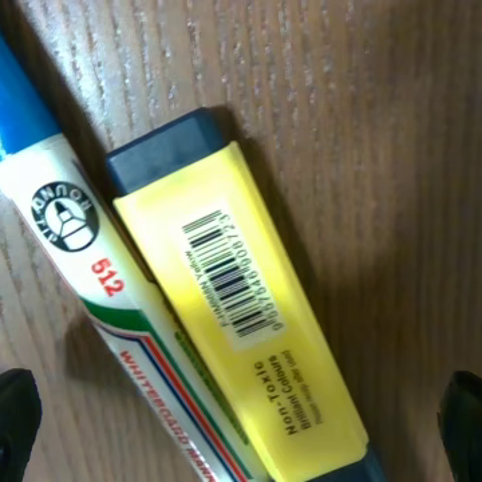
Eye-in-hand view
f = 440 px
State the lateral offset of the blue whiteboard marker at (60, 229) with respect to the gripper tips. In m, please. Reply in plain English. The lateral shift required before the jaws line up with the blue whiteboard marker at (60, 229) is 0.032 meters to the left.
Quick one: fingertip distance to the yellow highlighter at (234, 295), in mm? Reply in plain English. From the fingertips, the distance to the yellow highlighter at (234, 295) comes to 25 millimeters.
